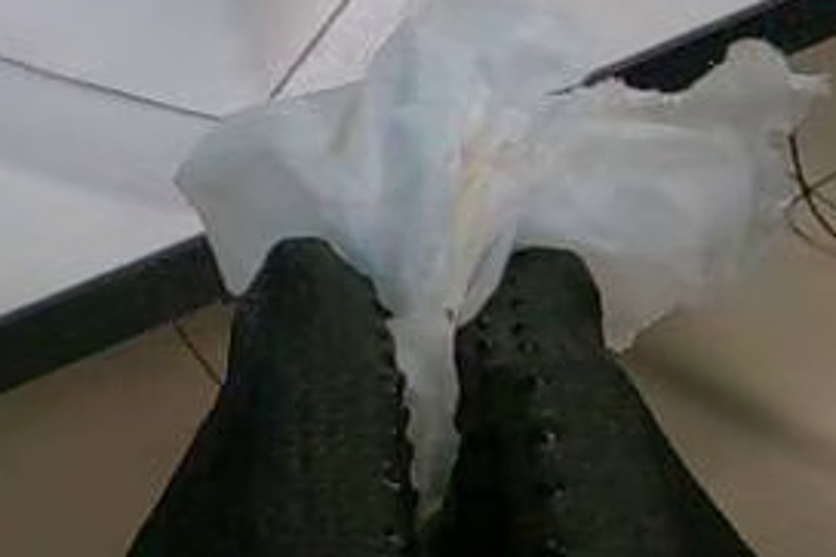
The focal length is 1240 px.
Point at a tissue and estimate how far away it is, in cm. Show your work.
Position in the image: (520, 167)
Endpoints: (400, 24), (641, 332)
Apparent span = sqrt((641 - 400)**2 + (332 - 24)**2) = 391 px
Actual span ~ 3.0 cm
Depth = focal length * actual span / apparent span = 1240 * 3.0 / 391 = 9.5 cm
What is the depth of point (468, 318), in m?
0.08
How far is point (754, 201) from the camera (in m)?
0.10
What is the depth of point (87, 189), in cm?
21.2
